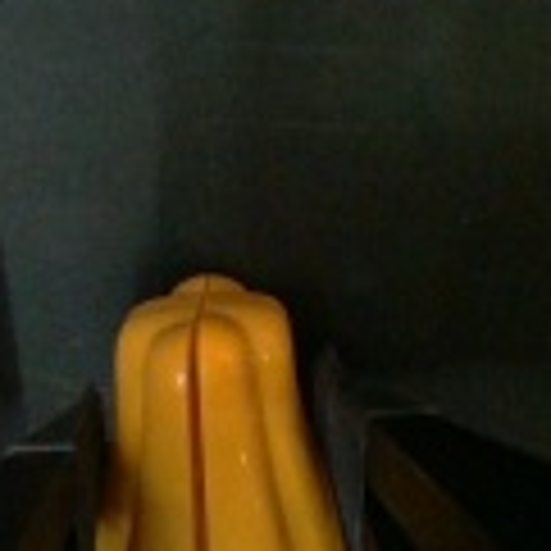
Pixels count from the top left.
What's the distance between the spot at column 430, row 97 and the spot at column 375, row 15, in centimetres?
~1.5 centimetres.
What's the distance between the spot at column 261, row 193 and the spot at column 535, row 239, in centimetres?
~5.0 centimetres.
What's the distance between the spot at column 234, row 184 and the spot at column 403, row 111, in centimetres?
~3.1 centimetres.
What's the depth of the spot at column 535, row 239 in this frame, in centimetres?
~13.6 centimetres.
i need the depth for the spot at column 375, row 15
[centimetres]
~12.0 centimetres.
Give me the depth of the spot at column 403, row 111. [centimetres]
~12.7 centimetres.
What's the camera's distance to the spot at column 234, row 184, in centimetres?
~13.3 centimetres.
